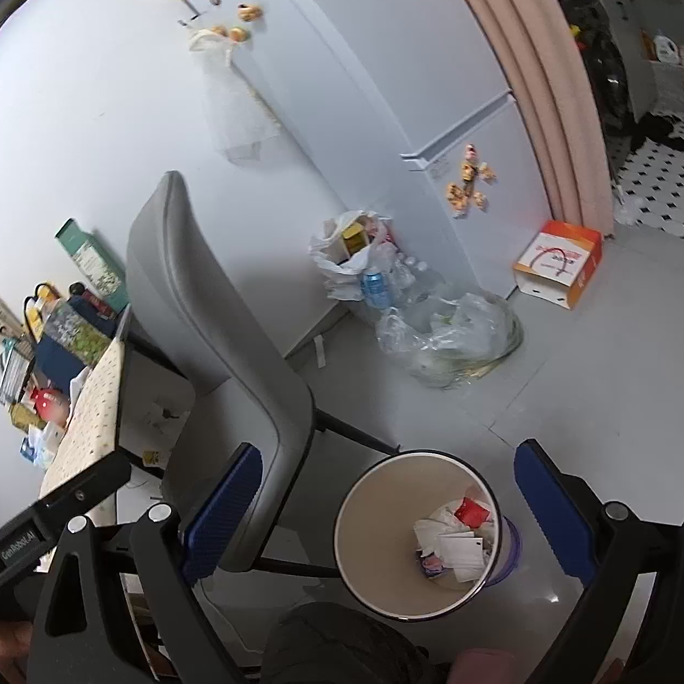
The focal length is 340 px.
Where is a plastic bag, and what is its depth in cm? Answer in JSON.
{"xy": [475, 328], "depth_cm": 80.0}
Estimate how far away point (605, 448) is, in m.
0.654
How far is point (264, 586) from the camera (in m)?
0.856
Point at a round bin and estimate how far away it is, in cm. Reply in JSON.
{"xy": [375, 542], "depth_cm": 49.6}
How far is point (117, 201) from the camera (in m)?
0.724
